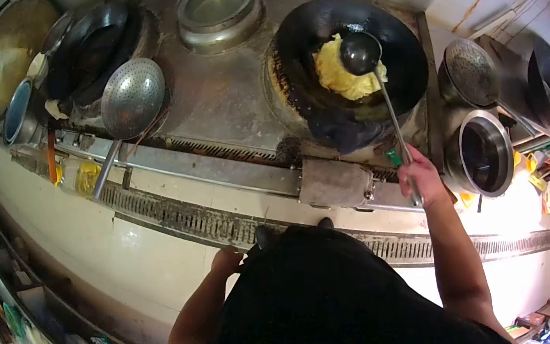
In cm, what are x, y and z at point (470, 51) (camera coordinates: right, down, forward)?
(73.9, -45.6, 60.1)

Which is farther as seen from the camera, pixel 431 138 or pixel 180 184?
pixel 180 184

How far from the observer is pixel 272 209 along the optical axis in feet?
4.646

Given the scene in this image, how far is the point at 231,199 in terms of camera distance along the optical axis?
1417 mm

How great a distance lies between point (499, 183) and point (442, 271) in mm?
503

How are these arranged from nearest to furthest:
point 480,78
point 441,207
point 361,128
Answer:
point 441,207 < point 361,128 < point 480,78

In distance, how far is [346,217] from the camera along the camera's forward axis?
1.391 metres

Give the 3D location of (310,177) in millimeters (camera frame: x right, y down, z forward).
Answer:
(90, 13, 609)

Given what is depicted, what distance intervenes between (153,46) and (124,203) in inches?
43.60

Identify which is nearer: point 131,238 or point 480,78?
point 480,78

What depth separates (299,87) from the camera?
0.636m

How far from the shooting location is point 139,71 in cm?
72.2

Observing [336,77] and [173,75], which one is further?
[173,75]

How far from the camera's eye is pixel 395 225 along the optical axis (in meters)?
1.333

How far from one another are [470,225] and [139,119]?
6.426 feet

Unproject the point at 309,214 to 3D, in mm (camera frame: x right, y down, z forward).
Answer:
(203, 255, 1405)

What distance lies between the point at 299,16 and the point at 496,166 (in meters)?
0.850

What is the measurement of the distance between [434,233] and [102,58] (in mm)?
1152

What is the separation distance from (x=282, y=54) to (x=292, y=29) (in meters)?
0.089

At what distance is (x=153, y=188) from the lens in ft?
4.731

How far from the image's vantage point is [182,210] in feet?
4.643

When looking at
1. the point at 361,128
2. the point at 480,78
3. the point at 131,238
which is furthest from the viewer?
the point at 131,238

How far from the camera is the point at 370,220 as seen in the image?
135.5 cm
